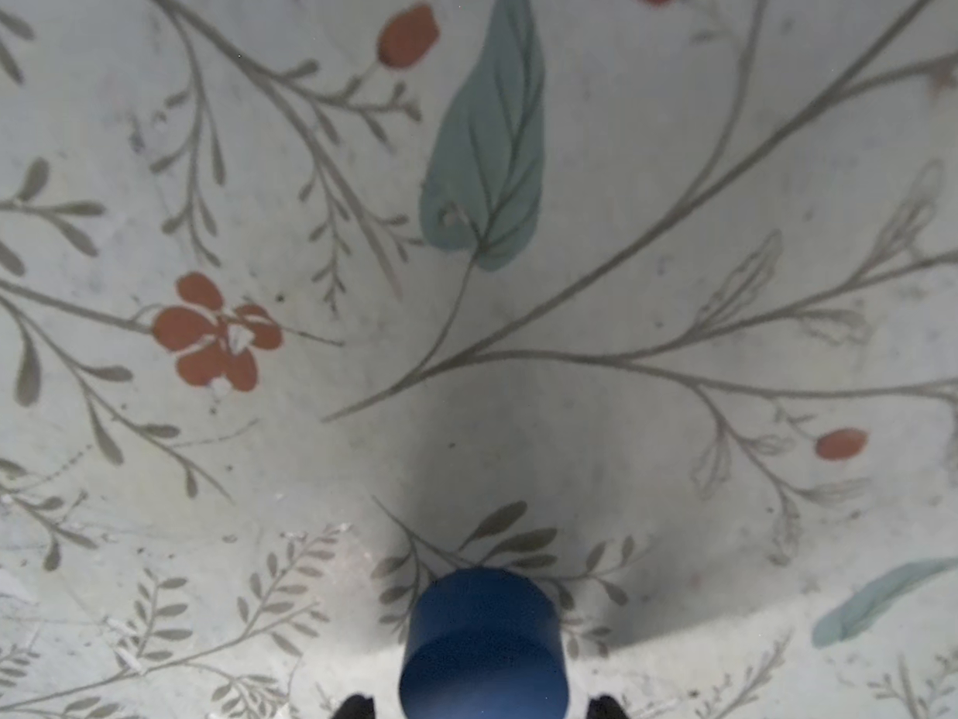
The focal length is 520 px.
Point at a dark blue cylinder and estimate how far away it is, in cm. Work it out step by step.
Location: (485, 692)
Edges: (405, 649), (566, 677)
Size in the image = √((566 - 405)² + (677 - 649)²) = 163 px
Actual size ≈ 2.8 cm
Depth = focal length · actual size / size in the image = 520 · 2.8 / 163 = 8.9 cm
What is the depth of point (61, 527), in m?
0.10
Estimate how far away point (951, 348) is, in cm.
8.1
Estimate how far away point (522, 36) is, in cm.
6.7
